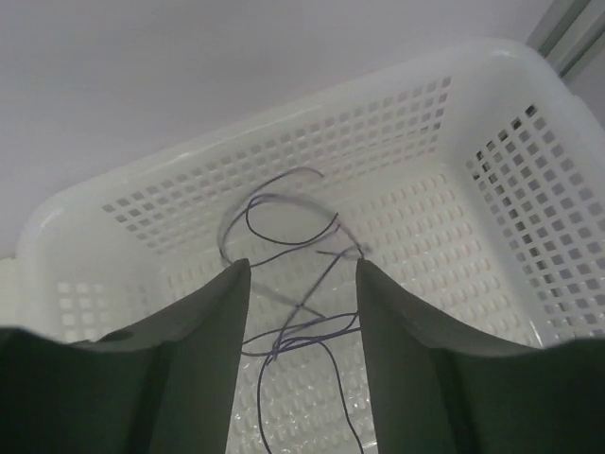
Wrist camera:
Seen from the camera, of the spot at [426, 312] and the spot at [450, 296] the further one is the spot at [450, 296].
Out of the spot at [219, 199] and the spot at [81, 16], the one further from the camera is the spot at [219, 199].
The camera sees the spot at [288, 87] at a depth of 10.3 in.
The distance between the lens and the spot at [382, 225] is 14.0 in.
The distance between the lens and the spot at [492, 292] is 12.5 in.
